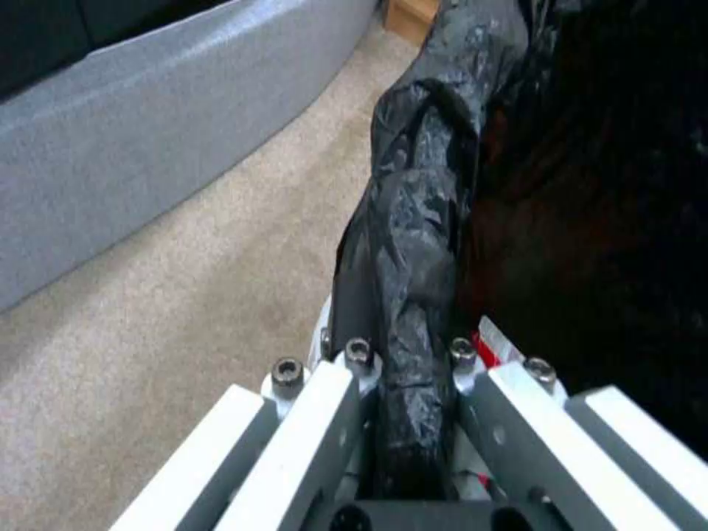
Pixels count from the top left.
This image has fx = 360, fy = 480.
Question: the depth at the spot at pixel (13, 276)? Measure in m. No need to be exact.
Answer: The camera is 0.39 metres from the spot at pixel (13, 276).

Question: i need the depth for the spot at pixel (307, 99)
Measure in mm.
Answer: Depth: 692 millimetres.

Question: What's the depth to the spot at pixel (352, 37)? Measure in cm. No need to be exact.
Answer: Close to 78 centimetres.

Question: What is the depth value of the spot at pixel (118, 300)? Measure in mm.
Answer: Somewhere near 448 millimetres.

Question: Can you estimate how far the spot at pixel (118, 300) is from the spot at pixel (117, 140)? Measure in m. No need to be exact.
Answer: That's roughly 0.15 metres.

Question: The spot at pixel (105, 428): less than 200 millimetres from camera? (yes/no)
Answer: no

